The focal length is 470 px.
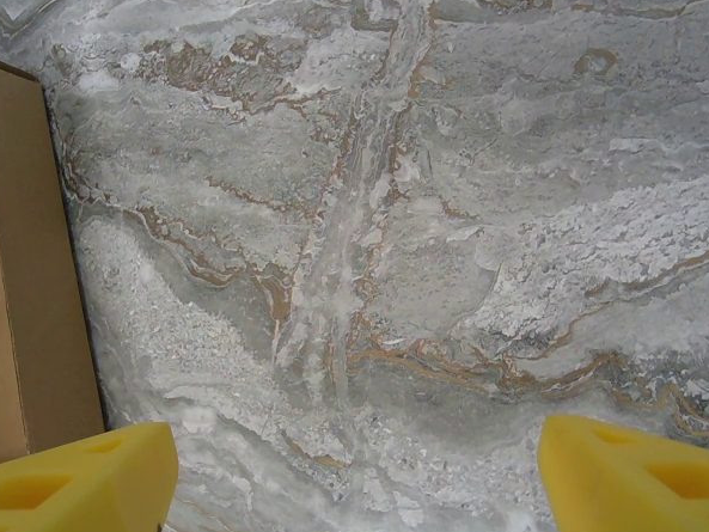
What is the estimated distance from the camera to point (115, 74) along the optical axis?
300mm

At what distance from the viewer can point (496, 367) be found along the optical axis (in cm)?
19.9

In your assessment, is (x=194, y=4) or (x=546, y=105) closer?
(x=546, y=105)

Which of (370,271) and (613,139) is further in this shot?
(370,271)

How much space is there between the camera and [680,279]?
174mm

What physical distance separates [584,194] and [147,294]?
0.790ft

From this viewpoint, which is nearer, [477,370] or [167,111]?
[477,370]

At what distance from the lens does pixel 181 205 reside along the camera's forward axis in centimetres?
27.2

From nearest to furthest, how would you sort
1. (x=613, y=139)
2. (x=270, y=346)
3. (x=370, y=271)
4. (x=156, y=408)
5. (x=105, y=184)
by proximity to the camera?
(x=613, y=139)
(x=370, y=271)
(x=270, y=346)
(x=156, y=408)
(x=105, y=184)

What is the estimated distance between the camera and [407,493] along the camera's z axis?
21.2cm

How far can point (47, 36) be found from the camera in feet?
1.081

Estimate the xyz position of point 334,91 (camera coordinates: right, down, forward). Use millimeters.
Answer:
(-10, -88, 235)

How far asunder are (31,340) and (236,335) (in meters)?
0.119

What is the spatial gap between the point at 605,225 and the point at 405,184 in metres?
0.086

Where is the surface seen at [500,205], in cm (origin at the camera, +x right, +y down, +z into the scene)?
(6.3, -2.6, 20.1)

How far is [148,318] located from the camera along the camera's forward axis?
0.915 ft

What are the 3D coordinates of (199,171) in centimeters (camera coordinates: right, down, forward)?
(-9.0, -5.5, 26.8)

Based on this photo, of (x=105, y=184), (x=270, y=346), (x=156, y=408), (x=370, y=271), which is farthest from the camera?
(x=105, y=184)

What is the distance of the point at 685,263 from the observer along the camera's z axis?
0.568ft

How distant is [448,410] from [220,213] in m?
0.159

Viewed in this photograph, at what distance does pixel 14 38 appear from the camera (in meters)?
0.344

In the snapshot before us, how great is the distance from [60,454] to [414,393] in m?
0.158
